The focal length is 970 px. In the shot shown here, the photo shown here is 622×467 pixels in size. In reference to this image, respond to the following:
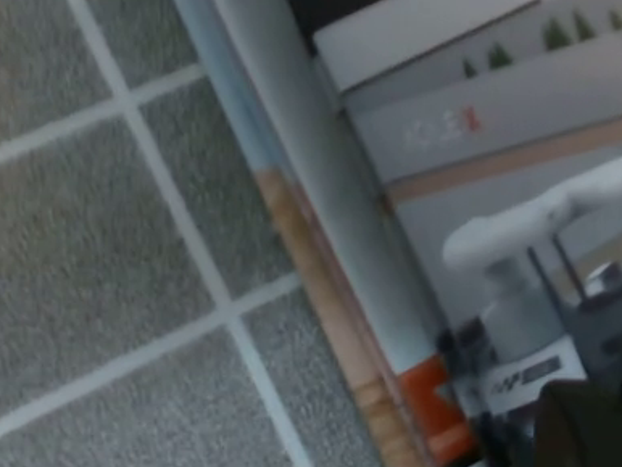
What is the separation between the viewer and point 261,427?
163 millimetres

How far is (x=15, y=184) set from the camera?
6.19 inches

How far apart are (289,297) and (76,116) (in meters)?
0.048

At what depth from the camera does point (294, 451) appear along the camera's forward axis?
0.164 metres

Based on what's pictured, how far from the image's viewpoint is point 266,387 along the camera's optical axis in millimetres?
165

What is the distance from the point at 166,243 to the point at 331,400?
0.127 ft

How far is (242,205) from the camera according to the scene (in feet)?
0.551

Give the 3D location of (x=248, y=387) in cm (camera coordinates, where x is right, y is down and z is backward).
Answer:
(-1.0, 2.6, -16.4)

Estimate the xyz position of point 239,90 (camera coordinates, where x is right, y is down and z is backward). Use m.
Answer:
(-0.012, -0.025, -0.166)

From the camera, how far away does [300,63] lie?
164mm

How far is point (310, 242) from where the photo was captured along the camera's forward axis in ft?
0.545

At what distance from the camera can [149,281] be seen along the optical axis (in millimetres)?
161

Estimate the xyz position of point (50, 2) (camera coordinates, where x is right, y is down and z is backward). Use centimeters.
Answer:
(-4.5, -4.0, -16.4)

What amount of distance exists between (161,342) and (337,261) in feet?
0.105

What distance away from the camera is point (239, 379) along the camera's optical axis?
16.3 centimetres
